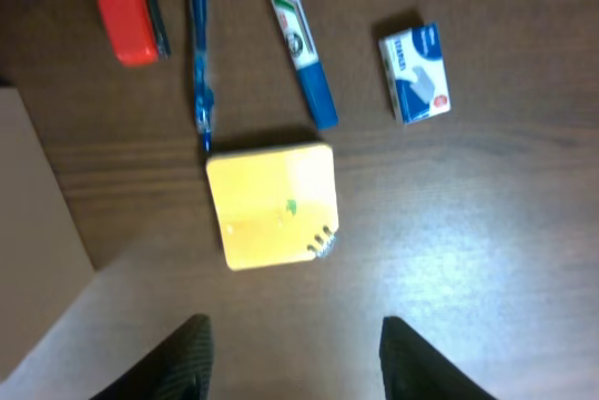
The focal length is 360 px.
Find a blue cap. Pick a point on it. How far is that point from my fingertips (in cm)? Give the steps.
Where the fingertips would meet: pixel (296, 331), depth: about 9.5 cm
Blue cap: pixel (312, 76), depth: about 21.2 cm
Forward = object depth - fingertip depth = 21.2 - 9.5 = 11.7 cm
Right of the fingertips: about 0.9 cm
Down from the fingertips: about -10.7 cm
Total distance = sqrt(forward^2 + right^2 + down^2) = sqrt(11.7^2 + 0.9^2 + (-10.7)^2) = 15.9 cm
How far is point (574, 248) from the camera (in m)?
0.28
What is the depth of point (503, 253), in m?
0.28
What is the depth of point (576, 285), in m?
0.29
